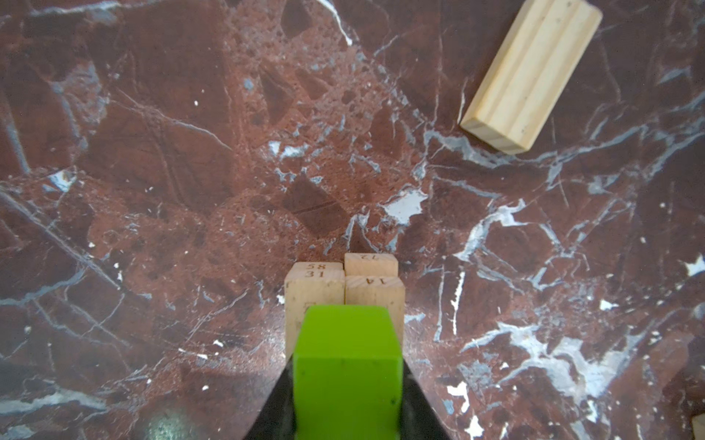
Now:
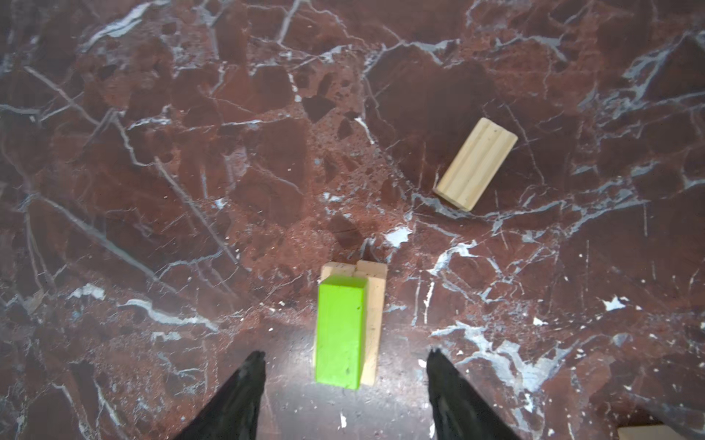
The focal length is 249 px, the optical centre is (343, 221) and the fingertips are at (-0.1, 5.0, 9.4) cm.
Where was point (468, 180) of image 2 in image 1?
[525, 97]
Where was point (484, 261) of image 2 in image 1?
[535, 229]
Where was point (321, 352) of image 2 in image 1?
out of view
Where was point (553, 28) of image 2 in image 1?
out of view
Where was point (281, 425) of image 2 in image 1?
out of view
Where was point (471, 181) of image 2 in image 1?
[531, 98]
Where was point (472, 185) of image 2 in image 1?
[532, 106]
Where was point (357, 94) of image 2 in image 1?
out of view
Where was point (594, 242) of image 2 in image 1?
[680, 184]
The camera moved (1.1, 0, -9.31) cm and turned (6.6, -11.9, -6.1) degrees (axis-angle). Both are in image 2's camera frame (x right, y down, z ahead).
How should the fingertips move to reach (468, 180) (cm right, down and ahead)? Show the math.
In image 1: (525, 97)
Lens distortion: small
Corrected for the turn = (525, 97) rotated by (-6.6, 11.9, 6.1) degrees = (621, 135)
Parallax in x = 621 - 468 = 153 px
Pixels from centre = 621 - 343 = 278 px
Depth = (focal length · move right - pixels from centre · move ahead) / parallax = (249 · 1.1 - 278 · (-9.31)) / 153 = (273.9 - (-2588.18)) / 153 = 2862.08 / 153 = 18.7 cm
Right of the camera ≈ 9.4 cm
Down from the camera ≈ -2.9 cm
Offset = (right, down, depth) - fingertips = (9.4, -2.9, 18.7) - (-0.1, 5.0, 9.4) = (9.5, -7.9, 9.3) cm
Between the fingers? no
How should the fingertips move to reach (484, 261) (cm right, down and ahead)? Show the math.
In image 1: (535, 229)
Lens distortion: small
Corrected for the turn = (535, 229) rotated by (-6.6, 11.9, 6.1) degrees = (635, 292)
Parallax in x = 635 - 484 = 151 px
Pixels from centre = 635 - 343 = 292 px
Depth = (focal length · move right - pixels from centre · move ahead) / parallax = (249 · 1.1 - 292 · (-9.31)) / 151 = (273.9 - (-2718.52)) / 151 = 2992.42 / 151 = 19.8 cm
Right of the camera ≈ 11.3 cm
Down from the camera ≈ 3.0 cm
Offset = (right, down, depth) - fingertips = (11.3, 3.0, 19.8) - (-0.1, 5.0, 9.4) = (11.4, -2.0, 10.4) cm
Between the fingers? no
